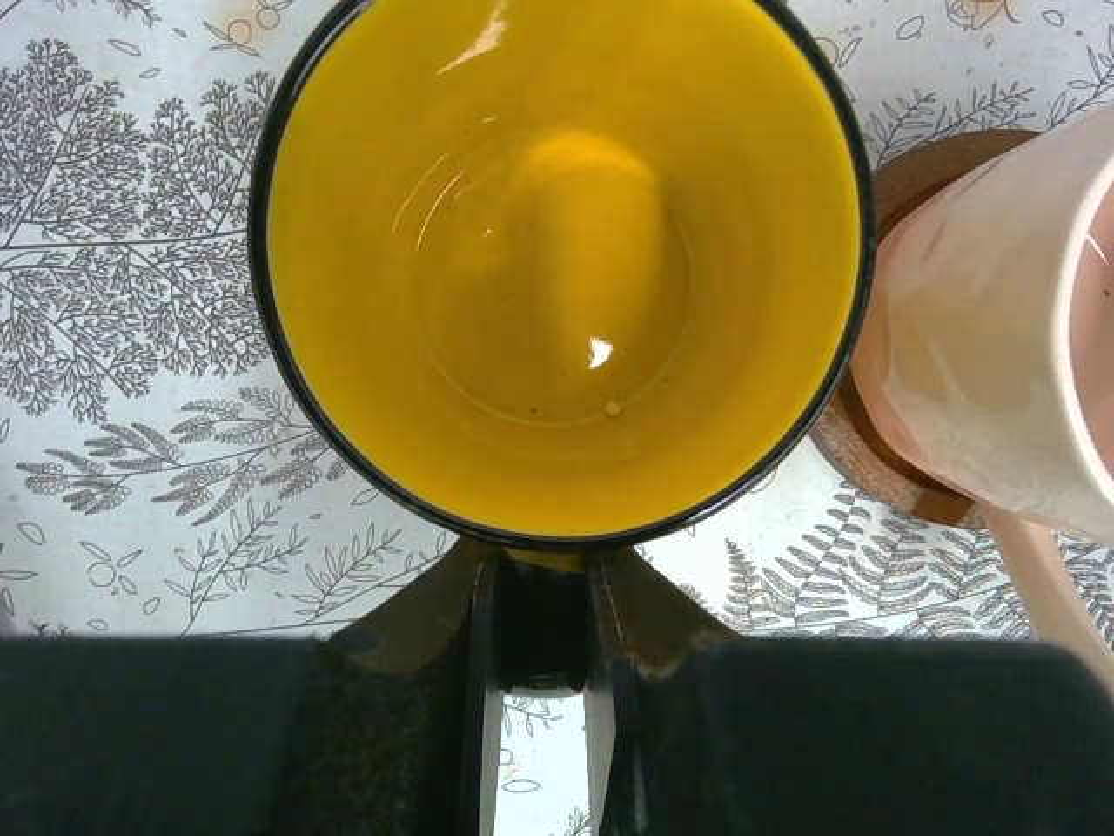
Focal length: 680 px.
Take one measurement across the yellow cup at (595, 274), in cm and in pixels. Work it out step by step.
True size ≈ 8.4 cm
Opposite edges: (255, 274), (869, 274)
Size in pixels = 869 - 255 = 614 px
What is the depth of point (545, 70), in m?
0.115
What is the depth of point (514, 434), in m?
0.133
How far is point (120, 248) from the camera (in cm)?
19.5
